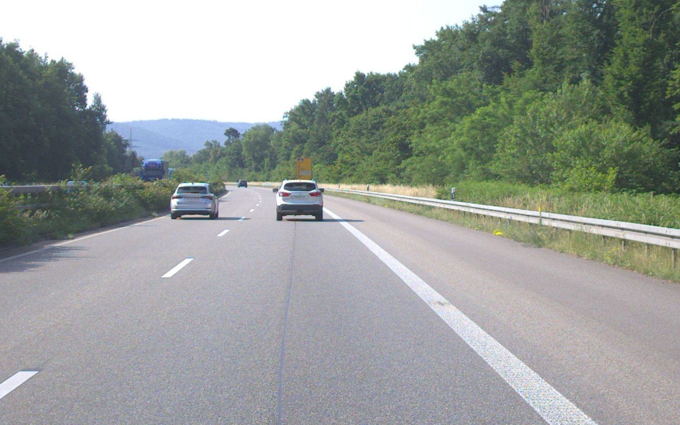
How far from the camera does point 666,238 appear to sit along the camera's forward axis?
26.3 metres

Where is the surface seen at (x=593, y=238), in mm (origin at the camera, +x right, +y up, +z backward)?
(5111, -520, -31248)

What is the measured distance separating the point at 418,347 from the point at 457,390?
2.96m

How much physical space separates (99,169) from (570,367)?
136ft

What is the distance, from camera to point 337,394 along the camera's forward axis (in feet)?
36.4

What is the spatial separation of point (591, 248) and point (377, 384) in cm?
2015

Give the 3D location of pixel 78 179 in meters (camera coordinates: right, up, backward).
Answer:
(-8.41, 1.05, -49.60)

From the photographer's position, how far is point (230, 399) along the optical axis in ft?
35.5

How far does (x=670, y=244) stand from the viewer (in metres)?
26.1

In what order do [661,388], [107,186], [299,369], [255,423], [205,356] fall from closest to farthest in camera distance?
[255,423] < [661,388] < [299,369] < [205,356] < [107,186]

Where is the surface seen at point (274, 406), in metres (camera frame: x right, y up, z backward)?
(-0.45, -1.30, -10.45)

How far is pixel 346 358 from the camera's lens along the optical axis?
13.4 m

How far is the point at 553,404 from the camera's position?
10608 millimetres

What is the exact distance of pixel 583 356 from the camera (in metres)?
13.6

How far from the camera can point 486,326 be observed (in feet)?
53.3

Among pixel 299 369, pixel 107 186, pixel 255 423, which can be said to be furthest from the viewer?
pixel 107 186

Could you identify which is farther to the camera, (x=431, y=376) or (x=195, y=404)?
(x=431, y=376)

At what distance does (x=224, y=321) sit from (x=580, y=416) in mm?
7131

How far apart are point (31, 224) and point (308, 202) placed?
23106 mm

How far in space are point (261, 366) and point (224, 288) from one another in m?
8.92

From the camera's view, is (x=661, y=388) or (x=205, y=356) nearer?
(x=661, y=388)

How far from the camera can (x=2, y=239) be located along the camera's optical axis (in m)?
31.5

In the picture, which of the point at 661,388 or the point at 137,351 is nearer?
the point at 661,388
